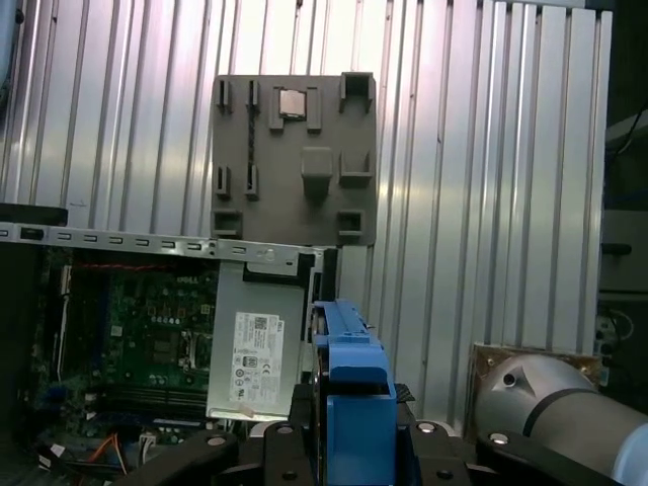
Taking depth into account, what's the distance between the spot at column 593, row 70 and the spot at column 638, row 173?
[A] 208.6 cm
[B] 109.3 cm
B
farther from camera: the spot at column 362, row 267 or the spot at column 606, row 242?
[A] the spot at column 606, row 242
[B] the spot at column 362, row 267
A
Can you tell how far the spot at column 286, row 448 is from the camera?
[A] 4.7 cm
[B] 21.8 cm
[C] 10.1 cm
C
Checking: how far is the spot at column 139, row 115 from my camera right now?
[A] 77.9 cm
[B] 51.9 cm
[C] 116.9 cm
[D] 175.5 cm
B
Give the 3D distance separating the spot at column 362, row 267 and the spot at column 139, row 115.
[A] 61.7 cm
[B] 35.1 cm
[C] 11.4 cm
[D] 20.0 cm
B
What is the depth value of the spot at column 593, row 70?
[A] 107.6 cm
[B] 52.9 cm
B
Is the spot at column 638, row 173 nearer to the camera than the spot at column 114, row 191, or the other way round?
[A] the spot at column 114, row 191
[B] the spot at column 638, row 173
A
